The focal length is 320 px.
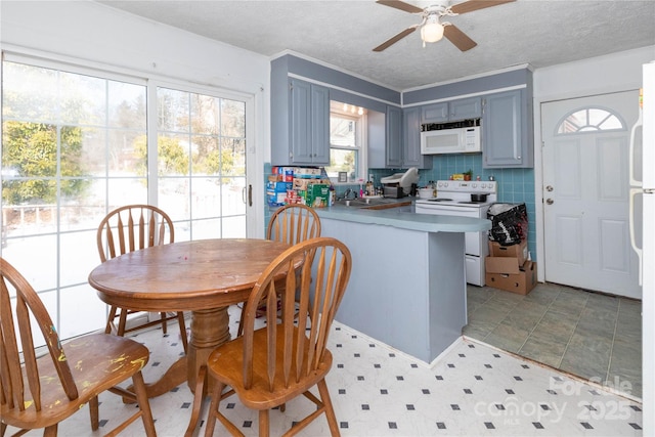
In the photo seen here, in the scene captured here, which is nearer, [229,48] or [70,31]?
[70,31]

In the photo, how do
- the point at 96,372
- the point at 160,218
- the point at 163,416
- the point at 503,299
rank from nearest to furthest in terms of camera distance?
the point at 96,372, the point at 163,416, the point at 160,218, the point at 503,299

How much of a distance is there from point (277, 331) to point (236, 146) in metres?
2.09

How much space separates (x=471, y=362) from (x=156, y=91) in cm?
301

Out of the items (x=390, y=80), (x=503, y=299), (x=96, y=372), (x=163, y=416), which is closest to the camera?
(x=96, y=372)

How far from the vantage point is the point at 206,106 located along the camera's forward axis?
2885 mm

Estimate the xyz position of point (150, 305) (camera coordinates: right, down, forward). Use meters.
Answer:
(-0.64, 0.31, 1.18)

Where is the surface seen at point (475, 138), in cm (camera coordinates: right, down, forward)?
(173, -93, 380)

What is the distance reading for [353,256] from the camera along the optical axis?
8.15ft

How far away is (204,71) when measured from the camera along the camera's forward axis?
2.76 meters

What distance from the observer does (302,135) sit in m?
3.18

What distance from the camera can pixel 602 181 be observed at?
10.7 feet

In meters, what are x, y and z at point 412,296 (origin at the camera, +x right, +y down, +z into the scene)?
(0.55, 0.50, 2.10)

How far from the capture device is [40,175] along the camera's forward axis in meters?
2.11

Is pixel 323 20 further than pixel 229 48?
No

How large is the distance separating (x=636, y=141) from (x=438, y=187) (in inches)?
76.5

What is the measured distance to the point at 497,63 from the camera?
3.40 meters

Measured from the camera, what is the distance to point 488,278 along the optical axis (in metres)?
3.48

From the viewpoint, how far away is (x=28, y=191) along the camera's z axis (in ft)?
6.83

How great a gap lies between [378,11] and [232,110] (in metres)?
1.52

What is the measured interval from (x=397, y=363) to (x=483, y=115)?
3.01 m

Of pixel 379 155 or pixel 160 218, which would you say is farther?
pixel 379 155

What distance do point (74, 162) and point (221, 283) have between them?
1779mm
